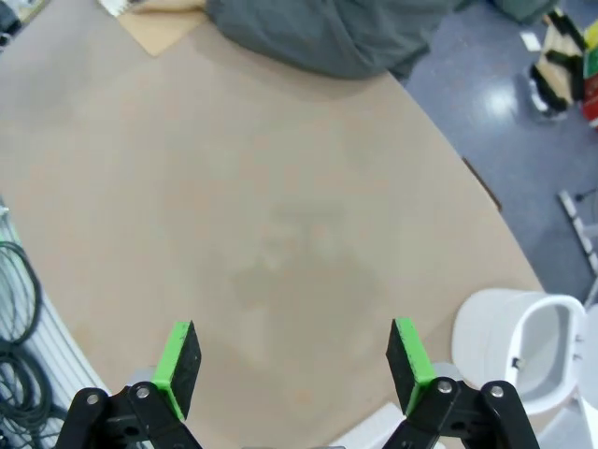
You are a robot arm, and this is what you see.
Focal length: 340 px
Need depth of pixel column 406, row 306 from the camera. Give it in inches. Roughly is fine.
I'd say 16in.

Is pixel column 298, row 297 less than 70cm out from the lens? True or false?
true

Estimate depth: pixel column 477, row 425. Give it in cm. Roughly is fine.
The camera is 8cm from pixel column 477, row 425.

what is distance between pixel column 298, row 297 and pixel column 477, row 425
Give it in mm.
Around 336mm.

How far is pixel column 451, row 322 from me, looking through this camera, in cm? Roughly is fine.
The depth is 41cm.

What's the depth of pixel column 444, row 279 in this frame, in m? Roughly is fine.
Somewhere near 0.42m.

